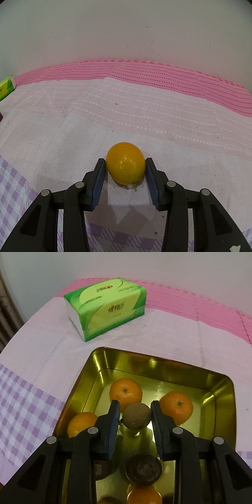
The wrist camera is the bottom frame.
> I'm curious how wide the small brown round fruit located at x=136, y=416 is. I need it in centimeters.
Roughly 2 centimeters.
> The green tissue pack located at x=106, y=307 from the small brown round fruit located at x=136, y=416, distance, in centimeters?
The distance is about 17 centimeters.
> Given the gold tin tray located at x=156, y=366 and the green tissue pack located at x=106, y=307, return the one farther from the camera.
My answer is the green tissue pack.
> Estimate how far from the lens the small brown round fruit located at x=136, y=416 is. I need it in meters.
The depth is 0.11 meters.
